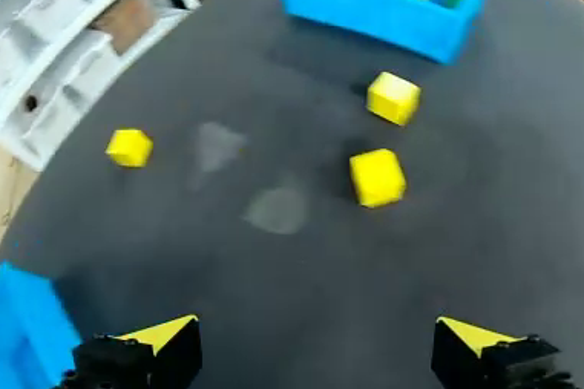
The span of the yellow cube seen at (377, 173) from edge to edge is 3.8 centimeters.
